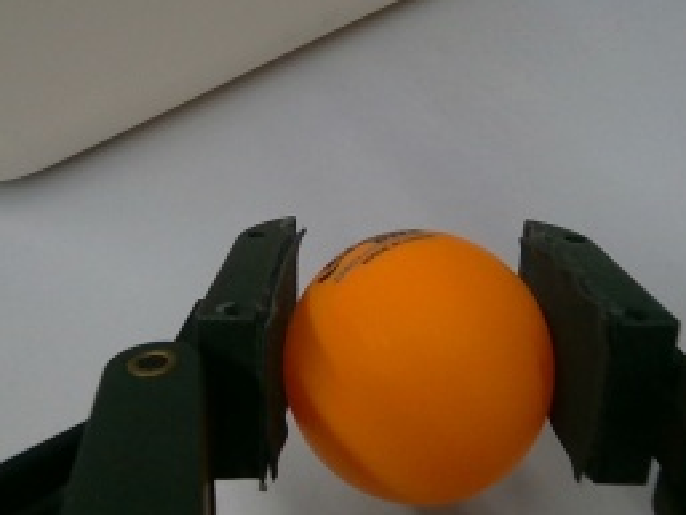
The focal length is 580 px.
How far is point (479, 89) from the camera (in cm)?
19.0
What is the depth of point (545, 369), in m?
0.07
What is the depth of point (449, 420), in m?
0.07
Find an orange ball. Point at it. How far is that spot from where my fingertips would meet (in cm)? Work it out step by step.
Where the fingertips would meet: pixel (397, 255), depth: about 11.2 cm
Orange ball: pixel (417, 364), depth: about 6.7 cm
Ahead = object depth - fingertip depth = 6.7 - 11.2 = -4.5 cm
Right of the fingertips: about -0.1 cm
Down from the fingertips: about 1.0 cm
Straight-line distance = sqrt(ahead^2 + right^2 + down^2) = sqrt((-4.5)^2 + (-0.1)^2 + 1.0^2) = 4.6 cm
